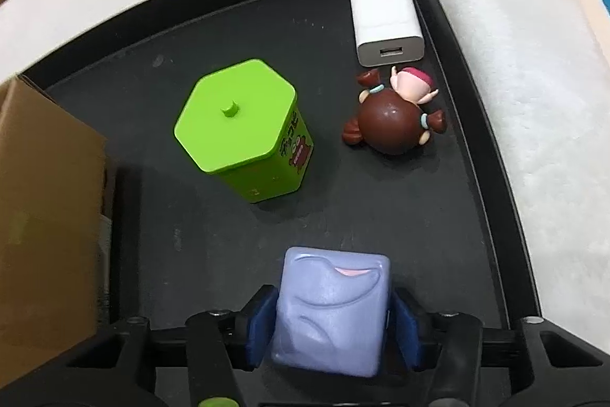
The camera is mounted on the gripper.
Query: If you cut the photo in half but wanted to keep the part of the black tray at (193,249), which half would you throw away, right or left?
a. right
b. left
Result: a
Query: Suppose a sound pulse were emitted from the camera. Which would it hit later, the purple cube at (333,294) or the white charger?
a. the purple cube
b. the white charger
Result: b
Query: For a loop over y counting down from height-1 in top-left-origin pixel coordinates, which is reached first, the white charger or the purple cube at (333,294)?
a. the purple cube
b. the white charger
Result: a
